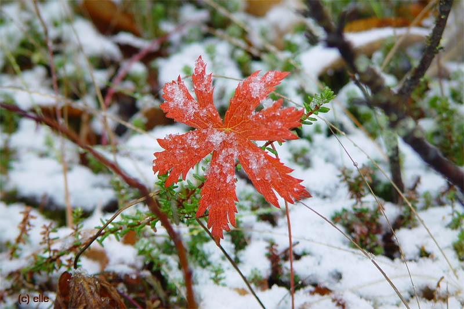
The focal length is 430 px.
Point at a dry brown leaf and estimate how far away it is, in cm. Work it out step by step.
Location: (86, 292)
Opposite edges: (57, 288), (120, 297)
Span in the image = √((120 - 57)² + (297 - 288)²) = 64 px
Actual span ≈ 2.1 cm
Depth = focal length · actual span / span in the image = 430 · 2.1 / 64 = 14.1 cm
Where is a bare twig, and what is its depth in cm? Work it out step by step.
Location: (362, 250)
Opposite edges: (299, 200), (408, 306)
Span in the image = √((408 - 299)² + (306 - 200)²) = 152 px
Actual span ≈ 5.1 cm
Depth = focal length · actual span / span in the image = 430 · 5.1 / 152 = 14.4 cm
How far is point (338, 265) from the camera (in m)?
0.17
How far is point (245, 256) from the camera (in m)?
0.18
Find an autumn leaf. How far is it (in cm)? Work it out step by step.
Location: (228, 143)
Opposite edges: (195, 63), (275, 206)
Span in the image = √((275 - 195)² + (206 - 63)²) = 164 px
Actual span ≈ 5.2 cm
Depth = focal length · actual span / span in the image = 430 · 5.2 / 164 = 13.6 cm
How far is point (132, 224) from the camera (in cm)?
15.2
